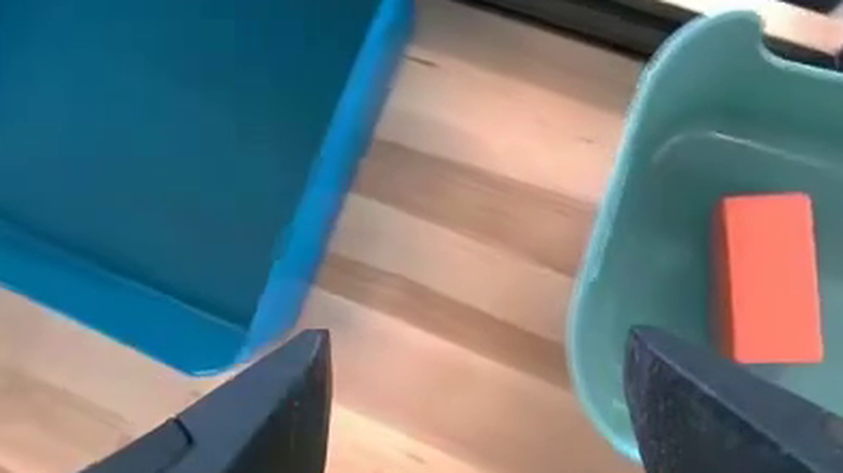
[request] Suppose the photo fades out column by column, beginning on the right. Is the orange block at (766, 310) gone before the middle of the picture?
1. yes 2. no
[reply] 1. yes
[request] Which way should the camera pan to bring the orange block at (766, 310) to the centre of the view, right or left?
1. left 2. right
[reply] 2. right
